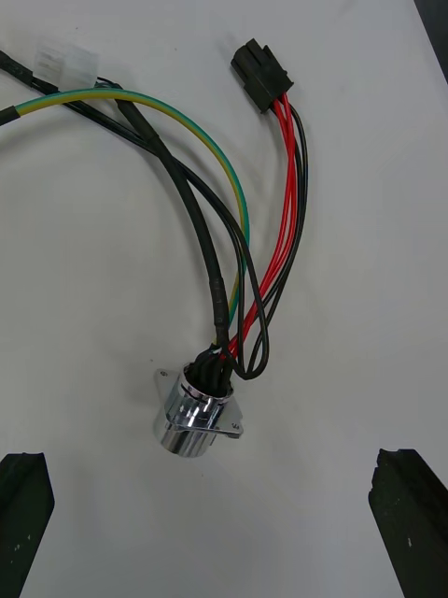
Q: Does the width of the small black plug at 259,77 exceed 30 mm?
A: No.
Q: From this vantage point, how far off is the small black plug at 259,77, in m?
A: 0.152 m.
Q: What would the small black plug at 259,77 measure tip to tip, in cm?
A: 2.5 cm.
